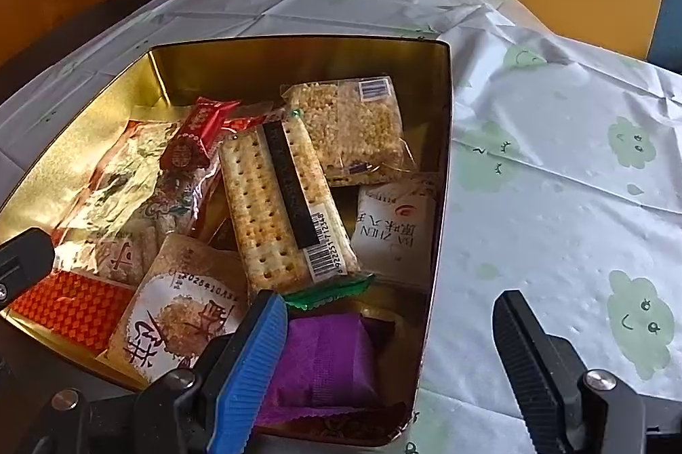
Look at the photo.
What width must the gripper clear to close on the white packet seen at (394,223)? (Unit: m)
0.039m

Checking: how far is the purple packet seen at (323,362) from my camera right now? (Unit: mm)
143mm

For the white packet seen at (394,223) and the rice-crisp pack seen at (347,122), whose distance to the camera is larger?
The rice-crisp pack

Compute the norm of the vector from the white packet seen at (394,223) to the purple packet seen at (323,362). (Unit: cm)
8.5cm

